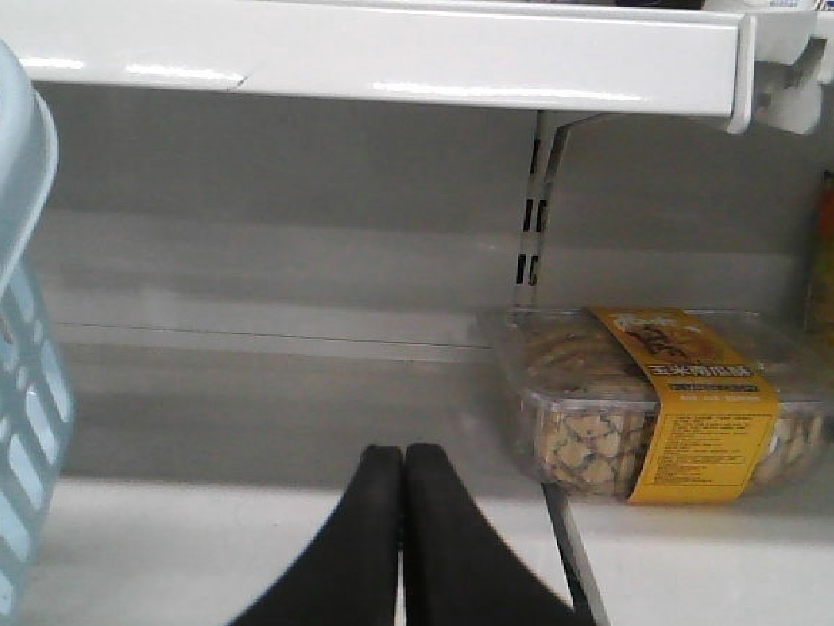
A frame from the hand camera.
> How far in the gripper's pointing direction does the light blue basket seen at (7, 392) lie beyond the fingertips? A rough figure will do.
9 centimetres
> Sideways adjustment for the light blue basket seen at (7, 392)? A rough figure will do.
left 12 centimetres
